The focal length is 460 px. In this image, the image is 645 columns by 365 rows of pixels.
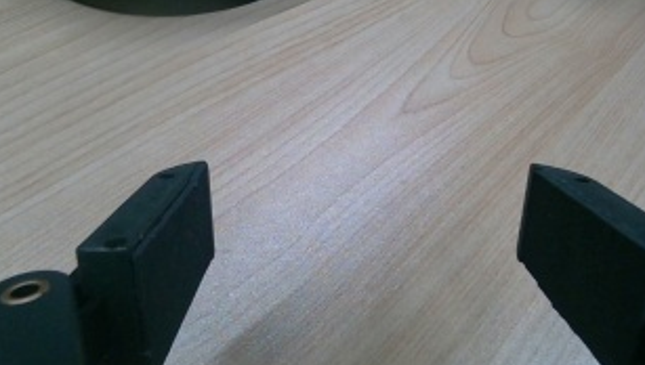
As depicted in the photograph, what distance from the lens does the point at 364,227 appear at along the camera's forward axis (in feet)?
0.458

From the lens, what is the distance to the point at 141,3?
0.192m

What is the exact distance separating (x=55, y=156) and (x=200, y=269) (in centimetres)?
9.0

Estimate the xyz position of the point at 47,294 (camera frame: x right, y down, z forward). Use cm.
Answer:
(-3.7, 1.5, 6.2)

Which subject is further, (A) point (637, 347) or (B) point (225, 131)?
(B) point (225, 131)

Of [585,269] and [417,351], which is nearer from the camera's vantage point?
[585,269]

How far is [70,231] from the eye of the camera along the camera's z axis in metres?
0.133

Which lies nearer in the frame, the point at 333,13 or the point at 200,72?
the point at 200,72

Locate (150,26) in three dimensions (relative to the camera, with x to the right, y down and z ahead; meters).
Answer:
(-0.074, -0.068, 0.193)

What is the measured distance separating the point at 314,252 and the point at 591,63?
6.09 inches

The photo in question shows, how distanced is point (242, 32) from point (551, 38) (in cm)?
14.1

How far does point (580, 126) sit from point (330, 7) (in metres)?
0.119

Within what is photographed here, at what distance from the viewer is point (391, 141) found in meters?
0.162

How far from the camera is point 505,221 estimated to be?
0.144 metres

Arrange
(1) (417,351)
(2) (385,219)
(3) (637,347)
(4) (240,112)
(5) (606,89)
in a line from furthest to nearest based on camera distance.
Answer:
(5) (606,89) → (4) (240,112) → (2) (385,219) → (1) (417,351) → (3) (637,347)

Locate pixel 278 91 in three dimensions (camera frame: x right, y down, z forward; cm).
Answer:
(-1.7, -3.5, 17.4)

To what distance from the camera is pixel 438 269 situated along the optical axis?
0.133m

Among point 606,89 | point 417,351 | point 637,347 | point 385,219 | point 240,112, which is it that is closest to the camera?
point 637,347

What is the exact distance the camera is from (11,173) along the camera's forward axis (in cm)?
14.3

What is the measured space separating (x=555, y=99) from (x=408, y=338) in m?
0.119

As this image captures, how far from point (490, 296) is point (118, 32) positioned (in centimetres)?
17.5

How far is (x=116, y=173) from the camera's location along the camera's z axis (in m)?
0.146

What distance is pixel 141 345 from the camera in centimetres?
6.8
